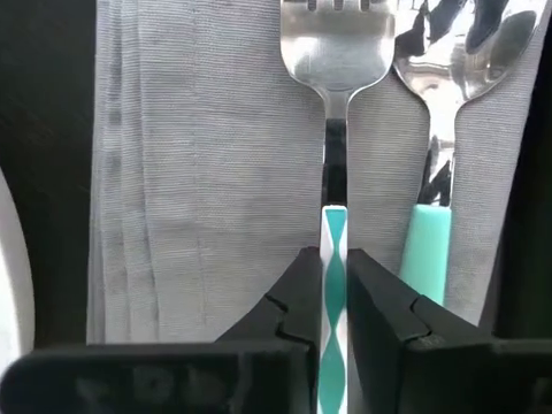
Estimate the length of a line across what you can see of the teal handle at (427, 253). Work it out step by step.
Physical size ≈ 1.2 cm
Edge pixels: (403, 251), (447, 256)
Size in the image = √((447 - 403)² + (256 - 251)²) = 44 px
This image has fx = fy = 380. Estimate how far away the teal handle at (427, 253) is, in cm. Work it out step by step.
Distance = focal length × physical size / size in the image = 380 × 1.2 / 44 = 10.4 cm
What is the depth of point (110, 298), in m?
0.11
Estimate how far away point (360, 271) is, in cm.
8.7
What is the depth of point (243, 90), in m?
0.10
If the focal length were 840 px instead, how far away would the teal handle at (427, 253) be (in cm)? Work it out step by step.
Distance = focal length × physical size / size in the image = 840 × 1.2 / 44 = 22.9 cm
